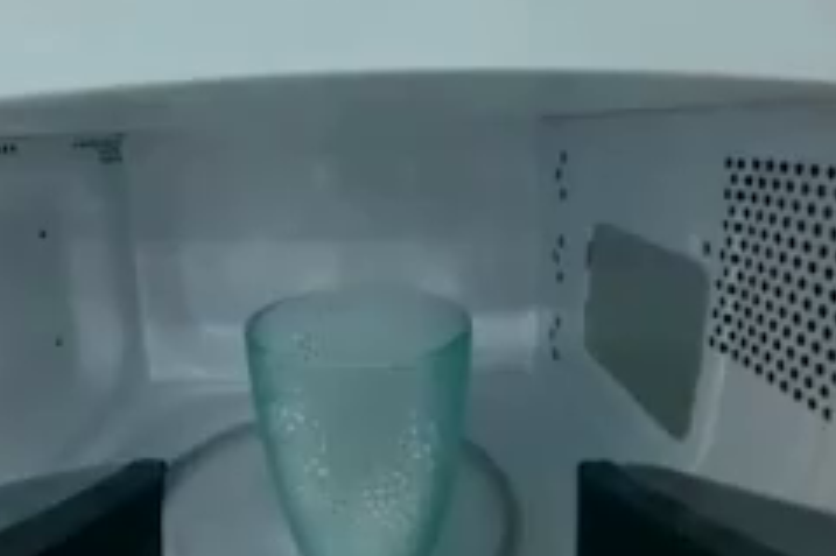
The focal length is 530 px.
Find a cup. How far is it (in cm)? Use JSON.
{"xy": [362, 442], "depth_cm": 15.5}
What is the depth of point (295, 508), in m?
0.17
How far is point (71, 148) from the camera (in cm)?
28.0
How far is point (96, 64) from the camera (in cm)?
7.0
